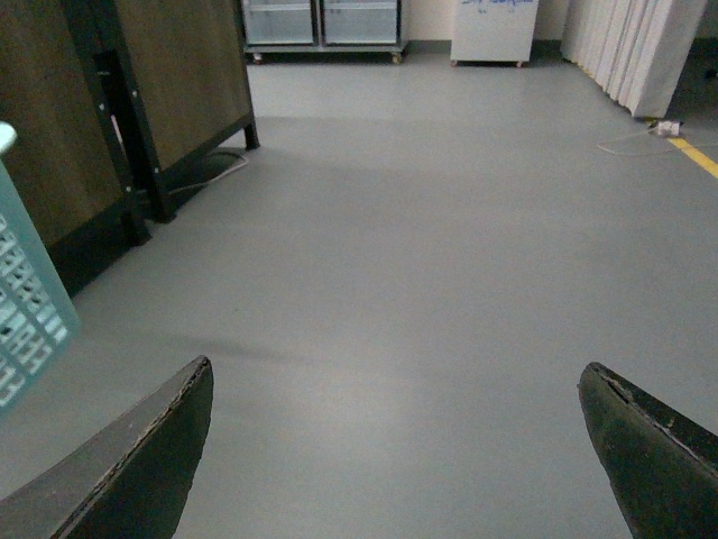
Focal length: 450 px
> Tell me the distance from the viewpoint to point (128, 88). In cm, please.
106 centimeters.
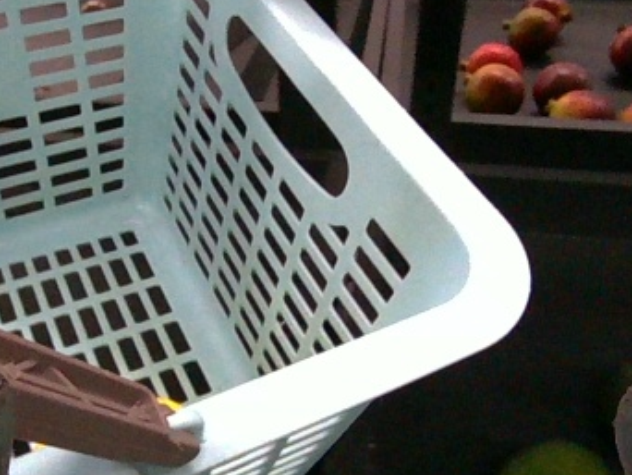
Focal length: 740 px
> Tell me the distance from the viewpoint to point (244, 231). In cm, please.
38 centimeters.
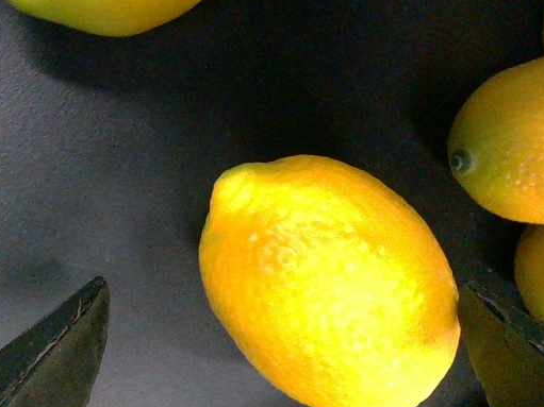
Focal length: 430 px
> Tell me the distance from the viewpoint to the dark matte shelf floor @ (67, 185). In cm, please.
12 centimeters.
